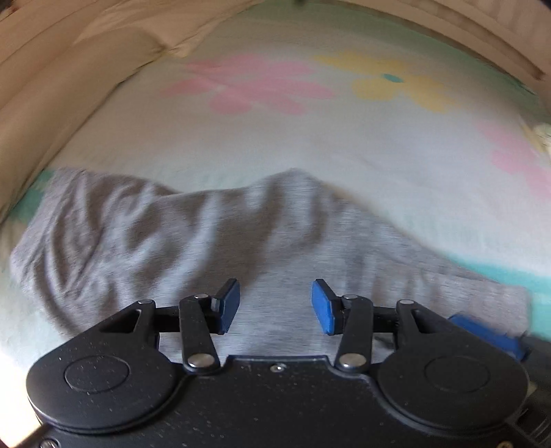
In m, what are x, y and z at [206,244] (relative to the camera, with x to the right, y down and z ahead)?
(-0.056, 0.011, 0.194)

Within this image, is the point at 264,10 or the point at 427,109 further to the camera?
the point at 264,10

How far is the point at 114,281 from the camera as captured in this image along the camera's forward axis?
17.1 centimetres

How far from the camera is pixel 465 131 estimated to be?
13.67 inches

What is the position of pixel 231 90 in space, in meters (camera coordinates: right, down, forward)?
(-0.070, -0.206, 0.337)

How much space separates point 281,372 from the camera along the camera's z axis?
6.1cm

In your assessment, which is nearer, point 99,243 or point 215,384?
point 215,384

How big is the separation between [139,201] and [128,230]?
0.095 ft

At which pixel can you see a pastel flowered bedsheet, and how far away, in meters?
(310, 138), 0.292 meters

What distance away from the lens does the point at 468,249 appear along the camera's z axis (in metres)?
0.222

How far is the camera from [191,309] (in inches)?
3.56

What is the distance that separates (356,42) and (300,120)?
0.438m

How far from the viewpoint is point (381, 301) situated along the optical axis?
19.1 centimetres

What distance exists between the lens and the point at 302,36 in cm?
49.9

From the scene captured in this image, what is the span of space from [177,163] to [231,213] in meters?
0.111

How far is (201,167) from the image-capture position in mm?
263

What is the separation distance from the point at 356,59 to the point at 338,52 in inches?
1.74

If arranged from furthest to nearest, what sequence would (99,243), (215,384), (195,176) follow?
(195,176), (99,243), (215,384)
